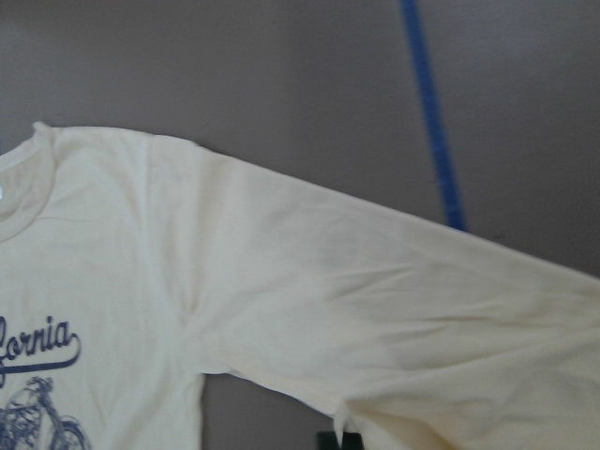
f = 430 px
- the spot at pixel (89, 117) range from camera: 37 cm
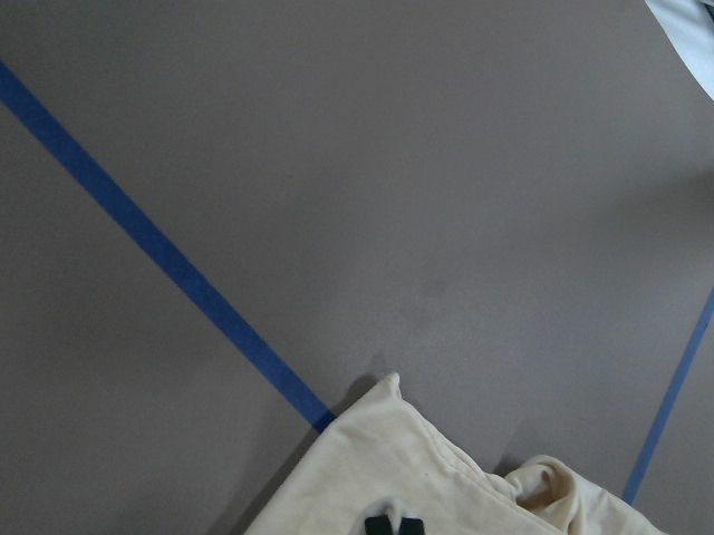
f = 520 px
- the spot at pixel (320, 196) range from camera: 24 cm
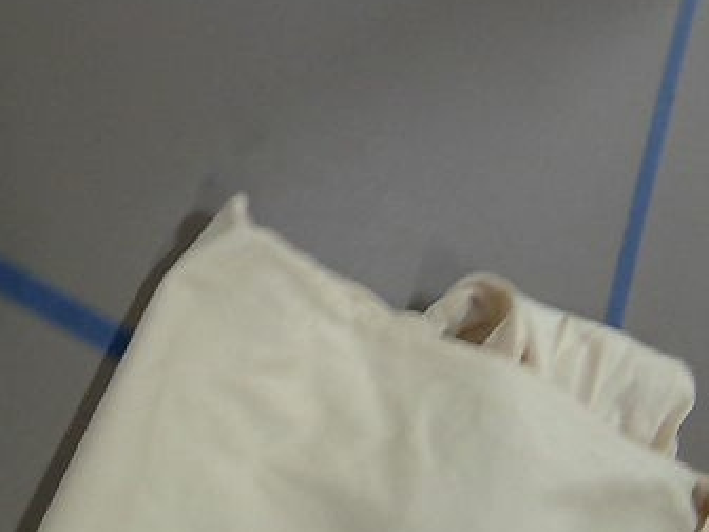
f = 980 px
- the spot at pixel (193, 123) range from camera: 31 cm
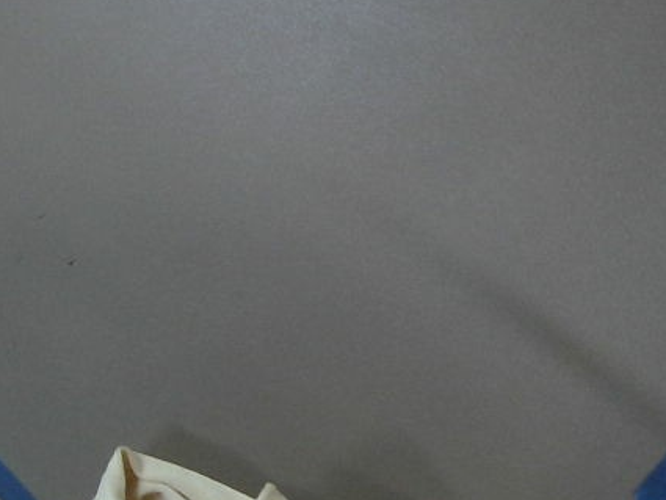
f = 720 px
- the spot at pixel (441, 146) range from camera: 24 cm
